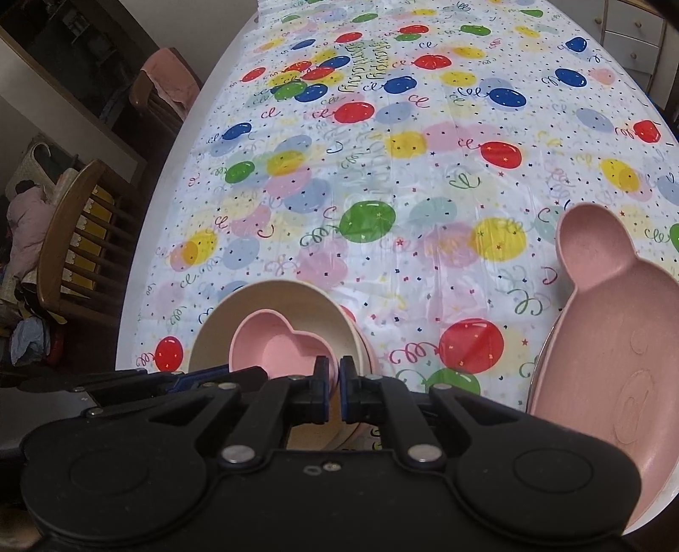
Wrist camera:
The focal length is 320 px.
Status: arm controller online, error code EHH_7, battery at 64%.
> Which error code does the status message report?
EHH_7
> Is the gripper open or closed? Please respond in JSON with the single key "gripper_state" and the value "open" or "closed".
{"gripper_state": "closed"}
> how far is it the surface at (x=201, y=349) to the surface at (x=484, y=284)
8.1 inches
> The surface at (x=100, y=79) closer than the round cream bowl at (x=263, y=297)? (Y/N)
N
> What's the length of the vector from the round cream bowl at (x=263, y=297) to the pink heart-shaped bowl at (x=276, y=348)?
1.2 inches
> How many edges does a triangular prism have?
Nine
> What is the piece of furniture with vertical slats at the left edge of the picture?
A wooden chair
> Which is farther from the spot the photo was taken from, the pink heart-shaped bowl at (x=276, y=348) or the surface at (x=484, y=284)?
the surface at (x=484, y=284)
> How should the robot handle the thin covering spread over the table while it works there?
Avoid snagging or dragging it.
